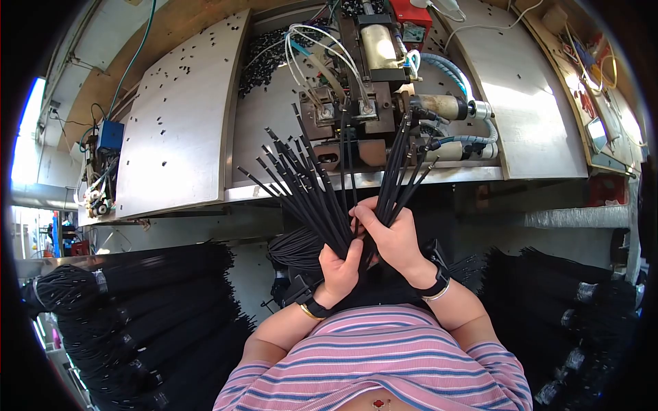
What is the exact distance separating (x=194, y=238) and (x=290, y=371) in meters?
1.347

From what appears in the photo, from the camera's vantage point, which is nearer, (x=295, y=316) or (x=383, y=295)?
(x=295, y=316)

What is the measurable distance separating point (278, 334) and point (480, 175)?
459mm

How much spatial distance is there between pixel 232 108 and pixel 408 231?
41.3 centimetres

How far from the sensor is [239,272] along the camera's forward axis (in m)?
1.009

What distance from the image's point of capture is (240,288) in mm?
1038

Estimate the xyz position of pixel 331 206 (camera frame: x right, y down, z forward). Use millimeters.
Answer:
(-4, -4, 256)

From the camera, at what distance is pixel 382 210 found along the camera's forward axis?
0.265 metres

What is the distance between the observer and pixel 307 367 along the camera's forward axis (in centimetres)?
20.4

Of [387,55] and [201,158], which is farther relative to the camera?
[201,158]

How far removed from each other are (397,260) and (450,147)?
0.566 feet

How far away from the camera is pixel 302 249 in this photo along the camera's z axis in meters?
0.442

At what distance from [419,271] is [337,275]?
123 mm

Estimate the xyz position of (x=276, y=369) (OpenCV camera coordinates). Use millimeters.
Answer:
(-74, 205, 204)

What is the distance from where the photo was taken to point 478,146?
0.223 metres

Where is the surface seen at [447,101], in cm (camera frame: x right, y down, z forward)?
(15.4, -14.7, 22.7)

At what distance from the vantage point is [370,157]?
259 mm

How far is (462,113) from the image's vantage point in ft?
0.757

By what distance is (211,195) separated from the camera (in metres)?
0.333

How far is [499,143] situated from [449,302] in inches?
11.44

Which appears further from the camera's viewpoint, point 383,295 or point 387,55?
point 383,295
